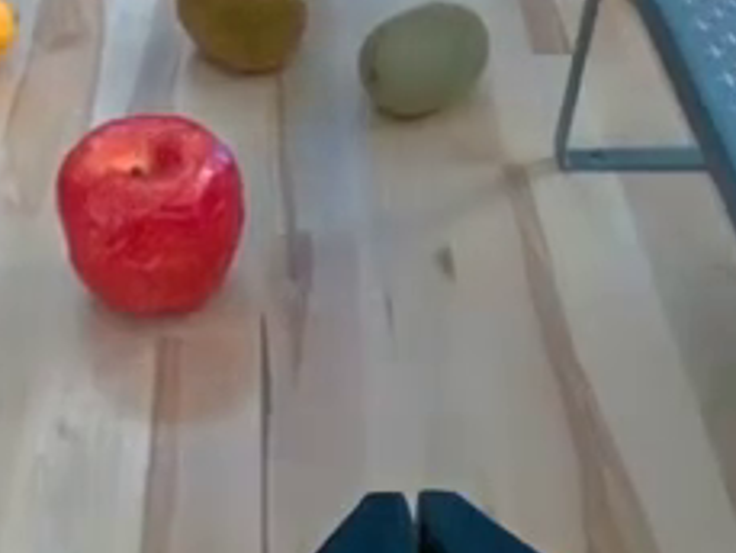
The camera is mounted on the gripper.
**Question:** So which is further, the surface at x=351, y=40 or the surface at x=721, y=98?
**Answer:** The surface at x=351, y=40

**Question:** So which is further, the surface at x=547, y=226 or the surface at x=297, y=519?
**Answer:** The surface at x=547, y=226

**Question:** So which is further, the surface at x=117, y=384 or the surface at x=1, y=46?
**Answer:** The surface at x=1, y=46

